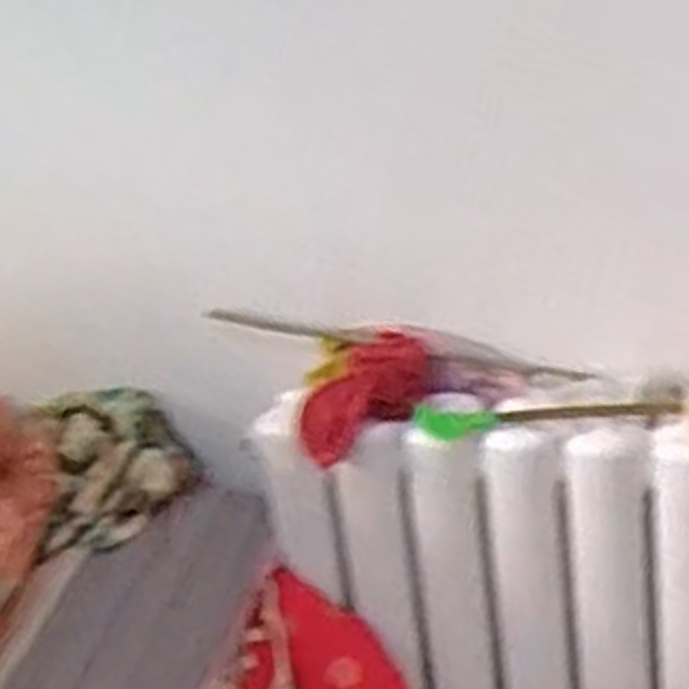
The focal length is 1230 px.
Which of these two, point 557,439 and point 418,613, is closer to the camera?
point 557,439

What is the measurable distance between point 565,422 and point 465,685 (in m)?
0.301

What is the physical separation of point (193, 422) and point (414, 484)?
0.821 feet

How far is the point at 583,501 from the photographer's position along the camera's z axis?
104.3cm

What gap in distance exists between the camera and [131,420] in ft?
4.087

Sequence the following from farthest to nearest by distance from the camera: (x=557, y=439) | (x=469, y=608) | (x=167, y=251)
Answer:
(x=167, y=251) → (x=469, y=608) → (x=557, y=439)

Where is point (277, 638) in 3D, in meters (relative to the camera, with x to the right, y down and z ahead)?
(-0.063, 0.270, 1.146)

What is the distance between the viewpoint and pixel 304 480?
1.104 metres

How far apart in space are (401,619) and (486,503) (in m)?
0.165

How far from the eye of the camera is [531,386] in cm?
110.6

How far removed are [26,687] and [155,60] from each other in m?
0.658

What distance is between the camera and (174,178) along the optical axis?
1416mm

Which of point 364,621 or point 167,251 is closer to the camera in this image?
point 364,621

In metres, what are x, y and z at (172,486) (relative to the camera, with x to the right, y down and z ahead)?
(-0.171, 0.141, 1.222)

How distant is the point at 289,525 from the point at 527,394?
244mm

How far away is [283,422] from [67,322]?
0.383 metres

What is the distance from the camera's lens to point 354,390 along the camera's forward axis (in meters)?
1.077

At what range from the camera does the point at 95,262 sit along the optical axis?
140.9 cm

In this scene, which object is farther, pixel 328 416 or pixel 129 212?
pixel 129 212

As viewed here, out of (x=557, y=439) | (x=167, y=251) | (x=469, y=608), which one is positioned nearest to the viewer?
(x=557, y=439)

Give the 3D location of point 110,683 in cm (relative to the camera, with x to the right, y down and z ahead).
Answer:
(-20.0, 28.9, 105.2)

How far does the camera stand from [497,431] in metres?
1.044

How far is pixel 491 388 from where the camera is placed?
1.119 metres
